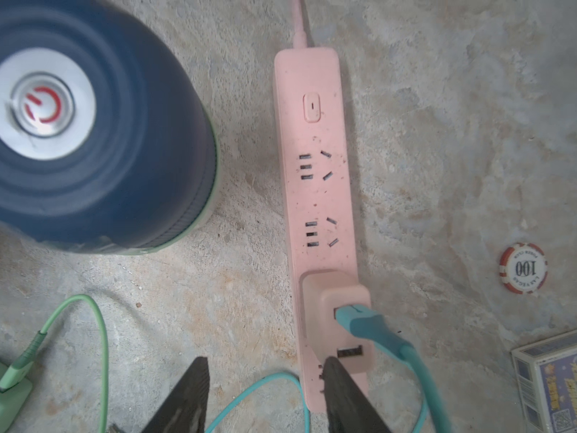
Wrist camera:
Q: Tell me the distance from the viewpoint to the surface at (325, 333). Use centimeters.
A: 12.5 cm
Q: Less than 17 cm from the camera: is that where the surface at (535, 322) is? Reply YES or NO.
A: NO
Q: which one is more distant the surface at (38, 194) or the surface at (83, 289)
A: The surface at (83, 289)
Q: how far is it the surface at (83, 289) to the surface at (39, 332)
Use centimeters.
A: 3.6 cm
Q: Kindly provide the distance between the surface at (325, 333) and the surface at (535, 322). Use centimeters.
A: 21.8 cm
